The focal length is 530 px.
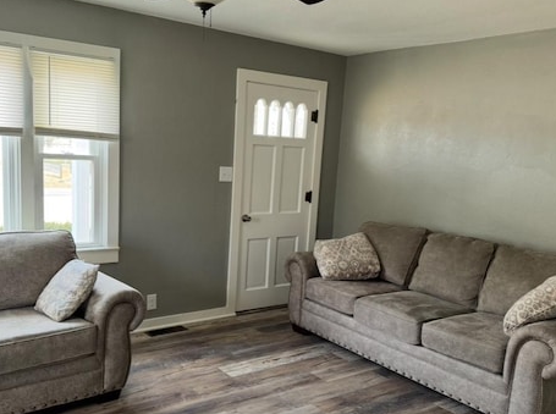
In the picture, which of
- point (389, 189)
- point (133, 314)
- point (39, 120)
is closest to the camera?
point (133, 314)

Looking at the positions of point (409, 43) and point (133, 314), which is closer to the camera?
point (133, 314)

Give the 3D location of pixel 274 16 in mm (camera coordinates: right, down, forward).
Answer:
(-31, -1322, 3759)

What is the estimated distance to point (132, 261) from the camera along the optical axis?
400 centimetres

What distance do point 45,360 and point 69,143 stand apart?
163 centimetres

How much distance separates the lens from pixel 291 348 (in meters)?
3.99

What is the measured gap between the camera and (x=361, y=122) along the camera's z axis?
5.11m

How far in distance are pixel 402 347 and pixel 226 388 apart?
119 cm

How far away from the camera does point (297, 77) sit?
4.82 meters

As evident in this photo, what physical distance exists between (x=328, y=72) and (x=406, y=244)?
184 centimetres

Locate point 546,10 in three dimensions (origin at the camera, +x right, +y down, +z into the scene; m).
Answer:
(1.61, -1.17, 3.33)

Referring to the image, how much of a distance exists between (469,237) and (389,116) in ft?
4.44

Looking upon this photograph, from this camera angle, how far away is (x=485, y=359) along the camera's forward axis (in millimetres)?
2985

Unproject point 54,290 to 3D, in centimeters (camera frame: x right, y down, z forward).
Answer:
(-131, 49, 300)

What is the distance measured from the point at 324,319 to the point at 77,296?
1.93 m

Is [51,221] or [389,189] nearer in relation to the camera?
[51,221]

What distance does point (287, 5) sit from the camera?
3.46 meters

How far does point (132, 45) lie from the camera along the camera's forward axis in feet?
12.6

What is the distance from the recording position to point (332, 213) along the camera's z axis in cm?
537

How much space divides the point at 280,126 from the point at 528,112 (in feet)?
6.55

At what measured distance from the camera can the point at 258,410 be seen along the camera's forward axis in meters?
2.98

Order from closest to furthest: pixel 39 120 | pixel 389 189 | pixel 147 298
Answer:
pixel 39 120 < pixel 147 298 < pixel 389 189

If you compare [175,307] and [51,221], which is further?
[175,307]
